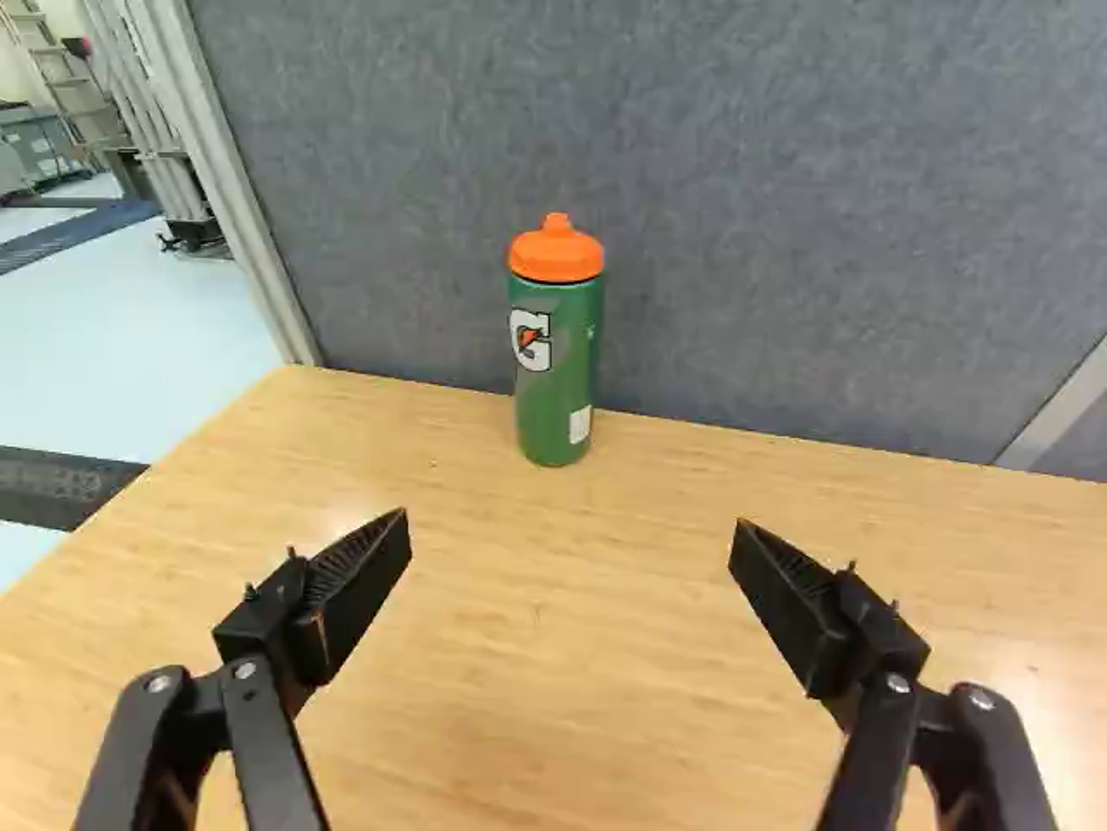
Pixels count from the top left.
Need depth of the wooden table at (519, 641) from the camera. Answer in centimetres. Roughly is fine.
The camera is 28 centimetres from the wooden table at (519, 641).
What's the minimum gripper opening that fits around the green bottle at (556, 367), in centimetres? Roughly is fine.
7 centimetres
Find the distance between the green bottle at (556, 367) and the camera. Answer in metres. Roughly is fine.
I'd estimate 0.33 metres.
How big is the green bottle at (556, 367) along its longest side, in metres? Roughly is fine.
Probably 0.22 metres.
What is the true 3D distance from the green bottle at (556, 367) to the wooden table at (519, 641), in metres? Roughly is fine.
That's roughly 0.20 metres.
